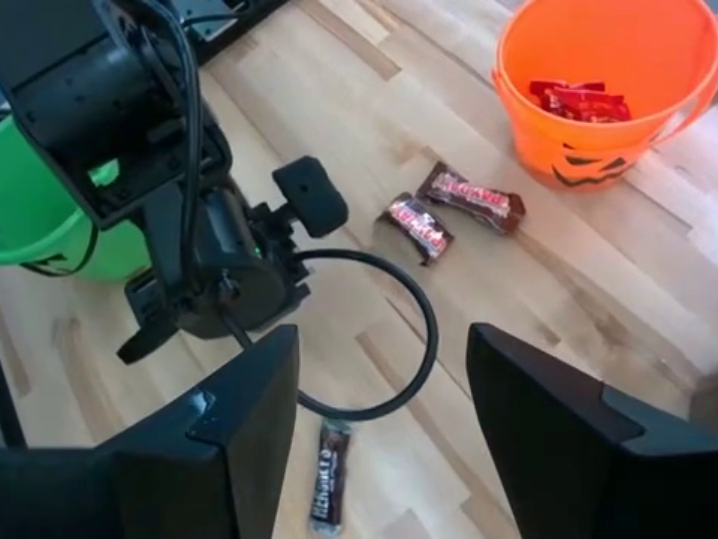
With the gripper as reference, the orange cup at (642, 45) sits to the right.
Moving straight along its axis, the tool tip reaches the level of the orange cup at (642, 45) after 33.7 centimeters.
